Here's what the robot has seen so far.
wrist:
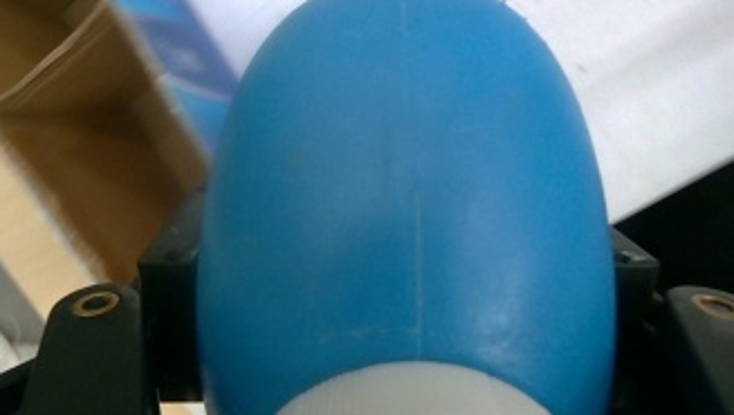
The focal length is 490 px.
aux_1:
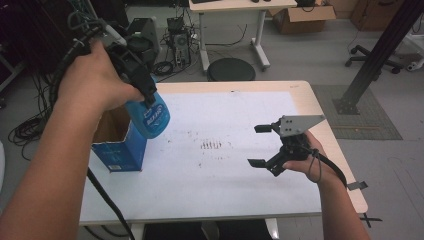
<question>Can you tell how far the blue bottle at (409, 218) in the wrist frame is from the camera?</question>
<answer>65 millimeters</answer>
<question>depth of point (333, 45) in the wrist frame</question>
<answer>74 millimeters</answer>
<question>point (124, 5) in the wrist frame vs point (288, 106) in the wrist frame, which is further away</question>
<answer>Point (124, 5) in the wrist frame</answer>
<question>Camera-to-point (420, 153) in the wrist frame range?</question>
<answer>67 millimeters</answer>
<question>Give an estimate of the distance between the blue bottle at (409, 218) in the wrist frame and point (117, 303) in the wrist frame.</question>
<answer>45 millimeters</answer>
